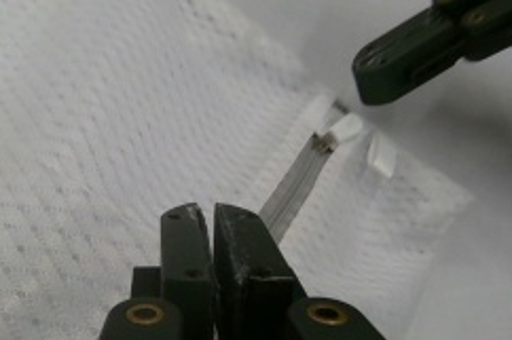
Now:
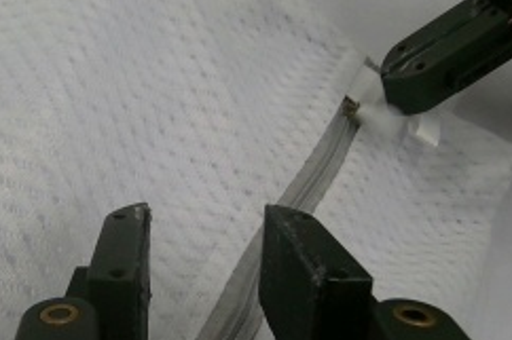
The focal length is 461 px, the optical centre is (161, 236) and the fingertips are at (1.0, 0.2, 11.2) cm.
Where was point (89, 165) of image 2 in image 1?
[100, 191]
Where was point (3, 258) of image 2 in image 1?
[30, 272]
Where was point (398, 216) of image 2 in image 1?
[357, 241]
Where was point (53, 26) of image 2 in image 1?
[67, 74]
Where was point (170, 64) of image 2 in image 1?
[168, 107]
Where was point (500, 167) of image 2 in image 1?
[446, 205]
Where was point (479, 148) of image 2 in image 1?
[429, 186]
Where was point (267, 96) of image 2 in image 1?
[243, 133]
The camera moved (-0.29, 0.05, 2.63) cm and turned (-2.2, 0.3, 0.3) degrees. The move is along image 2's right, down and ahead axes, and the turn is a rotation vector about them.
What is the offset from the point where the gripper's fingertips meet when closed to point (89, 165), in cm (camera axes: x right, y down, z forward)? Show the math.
In image 1: (100, 191)
Lens distortion: small
Corrected for the turn = (100, 191) rotated by (2.2, -0.3, -0.3) degrees = (97, 173)
Shift in x = 97 − 89 = 8 px, too small to triangulate
Depth ≈ 14.1 cm
Right of the camera = (x − centre x) × depth ÷ focal length = (89 − 161) × 14.1 ÷ 461 = -2.2 cm
Down from the camera = (y − centre y) × depth ÷ focal length = (165 − 236) × 14.1 ÷ 461 = -2.2 cm
From the fingertips = (right, down, depth) − fingertips = (-2.2, -2.2, 14.1) − (1.0, 0.2, 11.2) = (-3.2, -2.4, 2.9) cm
Would the fingertips close on that exact spot? no
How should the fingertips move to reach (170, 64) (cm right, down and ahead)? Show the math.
In image 1: (168, 107)
Lens distortion: small
Corrected for the turn = (168, 107) rotated by (2.2, -0.3, -0.3) degrees = (165, 88)
Shift in y = 88 − 64 = 24 px
Pixels from centre = 88 − 236 = -148 px
Depth = (focal length × move down − pixels from centre × move ahead) ÷ shift = (461 × 0.05 − (-148) × 2.63) ÷ 24 = (23.05 − (-389.24)) ÷ 24 = 412.29 ÷ 24 = 17.2 cm
Right of the camera = (x − centre x) × depth ÷ focal length = (170 − 161) × 17.2 ÷ 461 = 0.3 cm
Down from the camera = (y − centre y) × depth ÷ focal length = (64 − 236) × 17.2 ÷ 461 = -6.4 cm
From the fingertips = (right, down, depth) − fingertips = (0.3, -6.4, 17.2) − (1.0, 0.2, 11.2) = (-0.7, -6.6, 6.0) cm
Would the fingertips close on that exact spot? no
